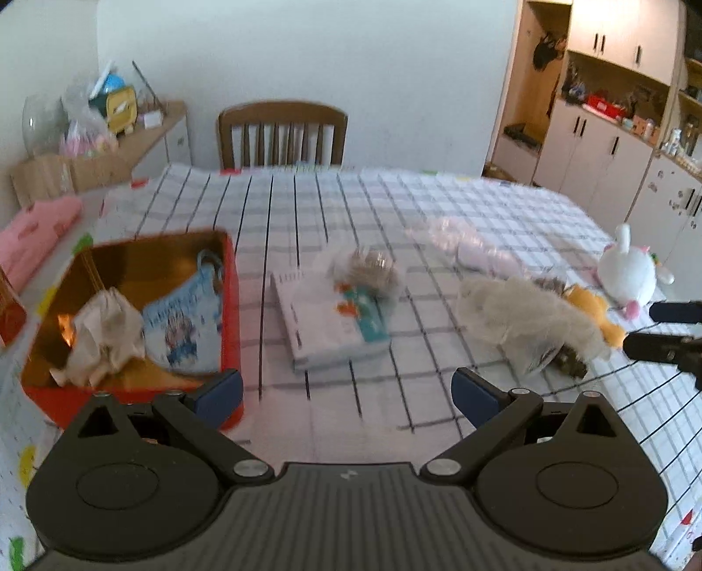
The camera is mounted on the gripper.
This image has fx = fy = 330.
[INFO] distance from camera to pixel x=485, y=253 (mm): 423
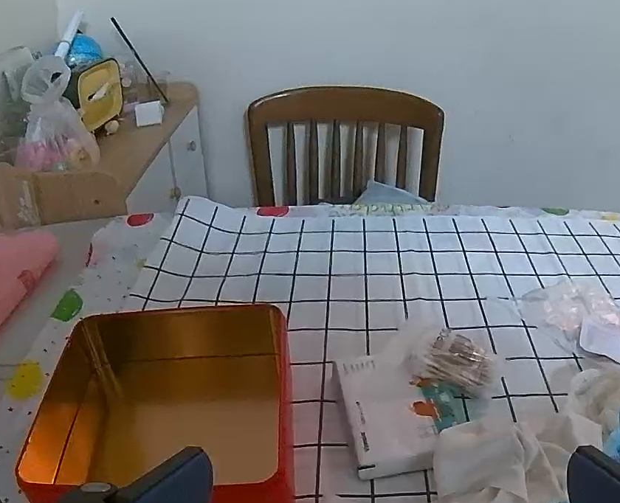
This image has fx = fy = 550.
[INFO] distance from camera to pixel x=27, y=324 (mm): 556
